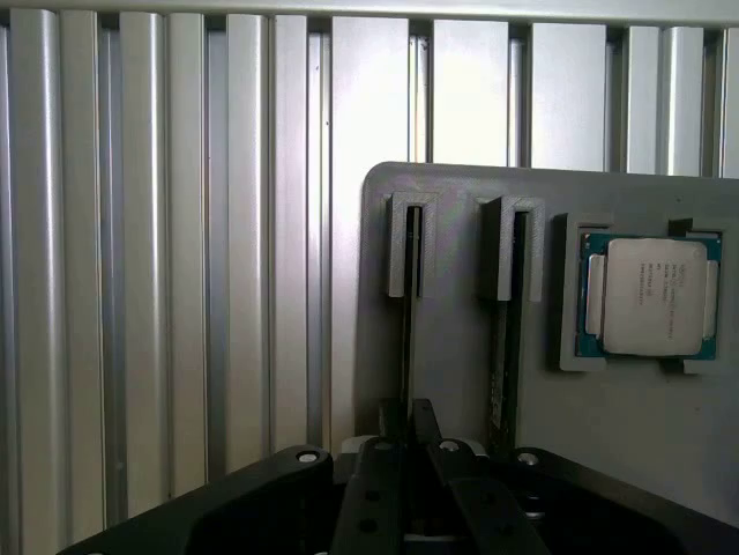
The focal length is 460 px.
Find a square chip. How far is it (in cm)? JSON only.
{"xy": [648, 305], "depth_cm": 16.1}
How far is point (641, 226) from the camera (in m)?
0.17
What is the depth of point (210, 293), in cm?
17.8
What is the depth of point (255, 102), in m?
0.18
